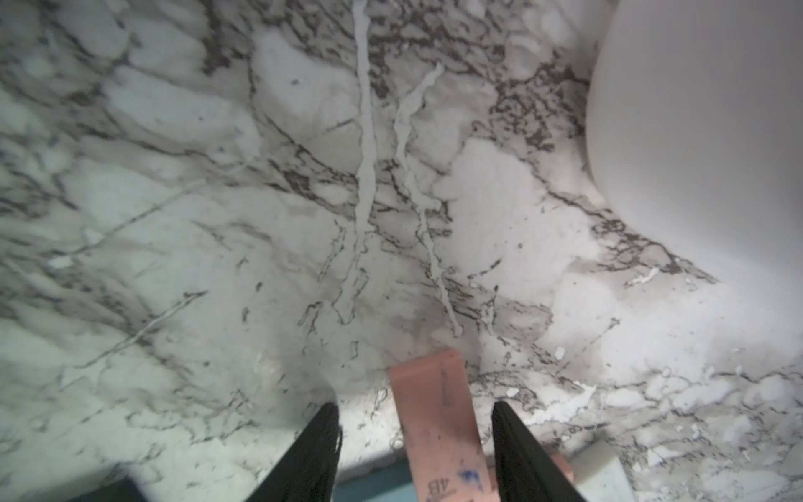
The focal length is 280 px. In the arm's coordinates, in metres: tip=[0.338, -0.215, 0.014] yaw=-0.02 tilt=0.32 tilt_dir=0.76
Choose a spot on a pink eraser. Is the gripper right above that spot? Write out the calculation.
Pink eraser: pixel (439, 425)
Going straight down, the gripper lands at: (411, 414)
Offset right in the image ~ 0.007 m
Offset up in the image ~ 0.003 m
Image right, in the arm's axes = (cos(yaw), sin(yaw)) = (cos(-0.02), sin(-0.02)) = (1.000, -0.020)
Image up, in the arm's axes = (-sin(yaw), cos(yaw)) = (0.020, 1.000)
Move = offset right * image right + offset up * image up = 0.007 * (1.000, -0.020) + 0.003 * (0.020, 1.000) = (0.007, 0.003) m
Target = tip + move = (0.338, -0.215) + (0.007, 0.003) = (0.345, -0.212) m
Distance to move = sqrt(0.007**2 + 0.003**2) = 0.008 m
Lined up (within 0.02 m)? 0.008 < 0.02, so yes
